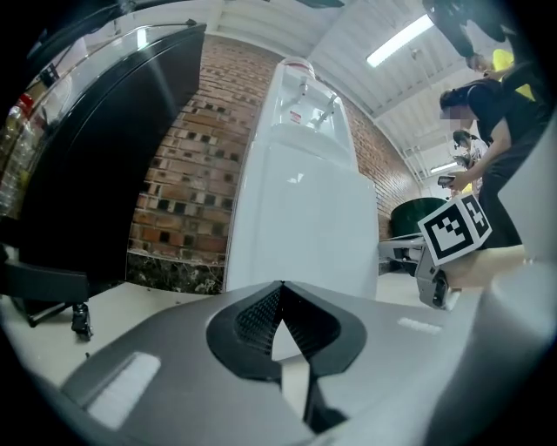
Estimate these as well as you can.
(1) Of the spot at (x=329, y=113) and the spot at (x=395, y=273), which lies nearer to the camera?
Solution: The spot at (x=329, y=113)
(2) Given the spot at (x=157, y=212) and the spot at (x=282, y=314), return the one closer to the camera.
Solution: The spot at (x=282, y=314)
(3) Can you tell how far the spot at (x=259, y=295) is from the camera (meters)?
Solution: 0.084 m
(4) What depth would a depth sensor at the camera report for the spot at (x=205, y=166) (meters)?
Solution: 0.509 m
(5) How far does the camera sit from the spot at (x=307, y=293) (meters)?
Solution: 0.088 m
